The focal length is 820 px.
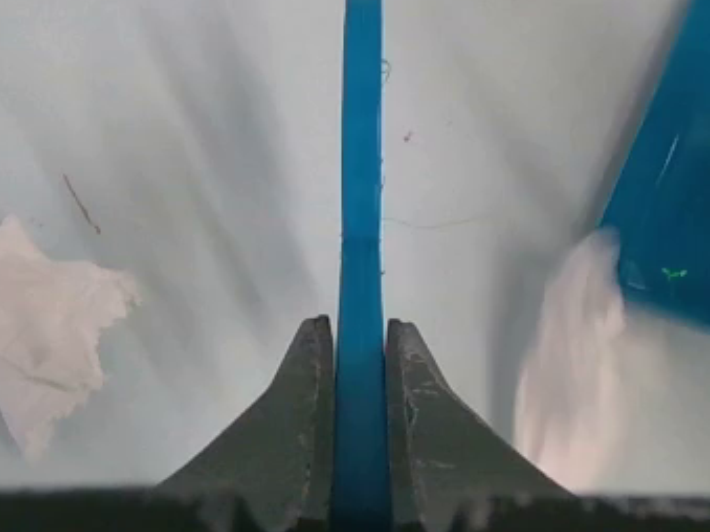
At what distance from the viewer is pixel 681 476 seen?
0.968ft

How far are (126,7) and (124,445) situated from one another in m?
0.160

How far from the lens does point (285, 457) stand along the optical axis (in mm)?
85

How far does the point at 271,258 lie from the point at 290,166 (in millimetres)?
34

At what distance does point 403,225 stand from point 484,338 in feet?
0.166

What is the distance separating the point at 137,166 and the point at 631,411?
7.90 inches

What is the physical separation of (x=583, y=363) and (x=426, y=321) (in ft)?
0.193

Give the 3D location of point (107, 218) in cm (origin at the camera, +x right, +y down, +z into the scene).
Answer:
(-9.0, -1.7, 30.0)

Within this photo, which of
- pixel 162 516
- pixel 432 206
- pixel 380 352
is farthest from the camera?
pixel 432 206

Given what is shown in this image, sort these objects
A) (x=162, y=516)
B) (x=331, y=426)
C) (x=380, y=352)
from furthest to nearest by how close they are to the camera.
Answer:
(x=380, y=352), (x=331, y=426), (x=162, y=516)

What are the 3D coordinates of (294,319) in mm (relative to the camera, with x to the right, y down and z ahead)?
(-22, 19, 298)

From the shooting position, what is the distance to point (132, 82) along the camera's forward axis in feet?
0.988

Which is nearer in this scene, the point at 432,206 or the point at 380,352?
the point at 380,352

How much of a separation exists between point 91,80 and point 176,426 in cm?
13.0

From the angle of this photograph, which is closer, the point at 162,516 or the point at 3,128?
the point at 162,516

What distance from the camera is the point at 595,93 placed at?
0.976ft

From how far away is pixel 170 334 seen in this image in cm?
29.9

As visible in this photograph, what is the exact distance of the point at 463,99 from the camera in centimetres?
29.8

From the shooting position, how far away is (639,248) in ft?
0.971

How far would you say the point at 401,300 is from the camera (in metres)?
0.298

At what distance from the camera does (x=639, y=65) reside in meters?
0.297

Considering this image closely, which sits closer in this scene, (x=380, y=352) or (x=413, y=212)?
(x=380, y=352)

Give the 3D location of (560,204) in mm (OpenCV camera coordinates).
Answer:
(75, -23, 297)
